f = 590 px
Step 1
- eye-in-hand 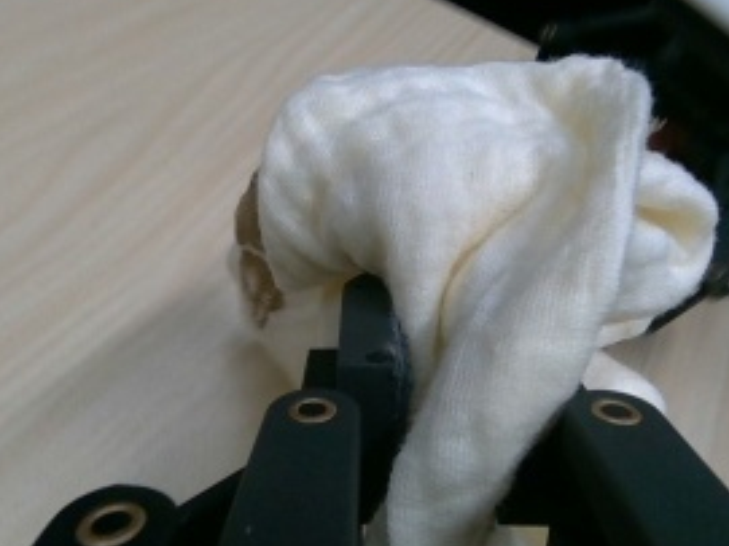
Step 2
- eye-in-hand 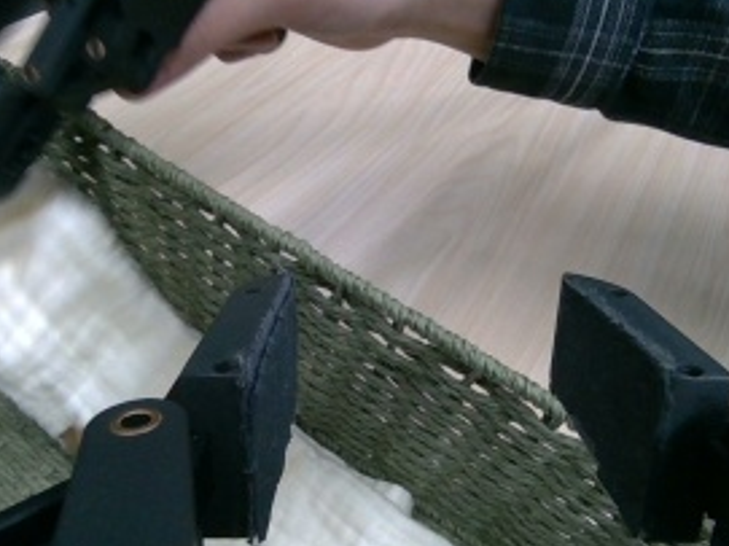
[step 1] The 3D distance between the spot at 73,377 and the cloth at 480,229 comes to 6 inches.
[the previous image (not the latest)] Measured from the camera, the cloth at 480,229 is 3 inches away.
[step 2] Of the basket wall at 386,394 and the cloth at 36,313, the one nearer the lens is the basket wall.
